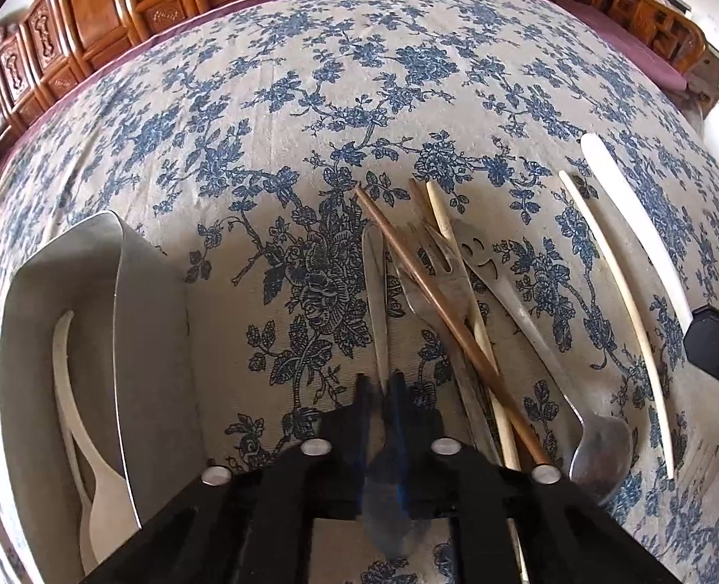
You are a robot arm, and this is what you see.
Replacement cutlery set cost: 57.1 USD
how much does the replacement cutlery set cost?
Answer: 57.1 USD
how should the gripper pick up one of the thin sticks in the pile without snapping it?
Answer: grip mid-length, gently, lift slowly
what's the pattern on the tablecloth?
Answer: It has blue flowers and leafy branches on a pale background.
The metal spoon at 378,310 — depth? Tell me briefly.
Answer: Roughly 139 mm.
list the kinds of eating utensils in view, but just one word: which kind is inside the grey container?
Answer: spoon
